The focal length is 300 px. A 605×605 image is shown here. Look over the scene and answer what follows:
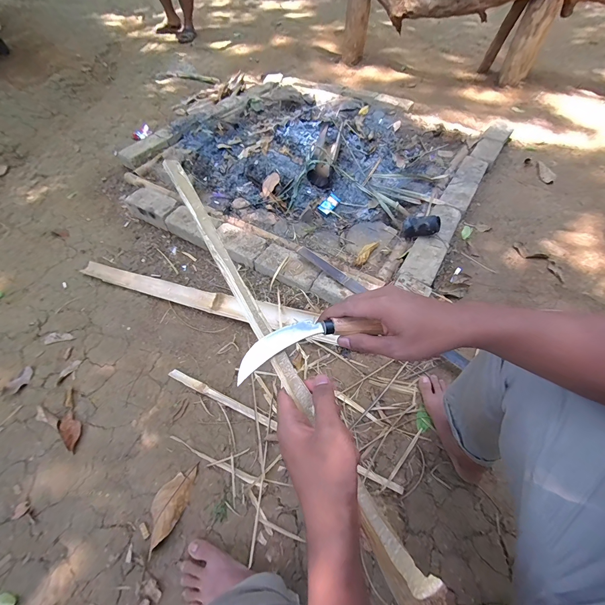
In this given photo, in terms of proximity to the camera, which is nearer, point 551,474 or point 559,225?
point 551,474

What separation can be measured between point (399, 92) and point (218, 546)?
245.0cm

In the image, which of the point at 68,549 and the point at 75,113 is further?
the point at 75,113

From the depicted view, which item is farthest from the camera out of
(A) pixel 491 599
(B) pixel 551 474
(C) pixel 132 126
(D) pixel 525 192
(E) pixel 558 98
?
(E) pixel 558 98

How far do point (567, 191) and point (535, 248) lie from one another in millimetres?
463

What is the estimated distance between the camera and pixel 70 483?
0.70 metres

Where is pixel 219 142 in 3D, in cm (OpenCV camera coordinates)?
(-42.3, -81.5, 153.1)

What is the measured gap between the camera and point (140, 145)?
1445 millimetres

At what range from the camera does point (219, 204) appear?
120.8 cm

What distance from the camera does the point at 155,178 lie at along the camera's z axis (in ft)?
4.44

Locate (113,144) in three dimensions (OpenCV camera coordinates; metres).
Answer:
(-1.011, -0.845, 1.612)

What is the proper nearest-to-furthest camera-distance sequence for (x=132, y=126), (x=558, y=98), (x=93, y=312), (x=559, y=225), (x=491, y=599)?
(x=491, y=599)
(x=93, y=312)
(x=559, y=225)
(x=132, y=126)
(x=558, y=98)

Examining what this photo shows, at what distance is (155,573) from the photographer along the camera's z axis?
2.000 feet

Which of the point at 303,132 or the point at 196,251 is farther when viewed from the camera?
the point at 303,132

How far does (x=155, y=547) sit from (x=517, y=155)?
208.3cm

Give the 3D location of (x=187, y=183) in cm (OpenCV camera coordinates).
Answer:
(-14.6, -15.1, 38.3)

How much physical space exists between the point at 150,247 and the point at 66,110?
1.75m

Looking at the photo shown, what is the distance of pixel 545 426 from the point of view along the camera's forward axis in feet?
1.17

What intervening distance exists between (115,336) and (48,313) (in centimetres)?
28.6

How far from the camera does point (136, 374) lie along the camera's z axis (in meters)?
0.86

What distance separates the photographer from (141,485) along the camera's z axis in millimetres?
699

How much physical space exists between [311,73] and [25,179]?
80.80 inches

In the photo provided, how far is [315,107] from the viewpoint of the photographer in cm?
176.1
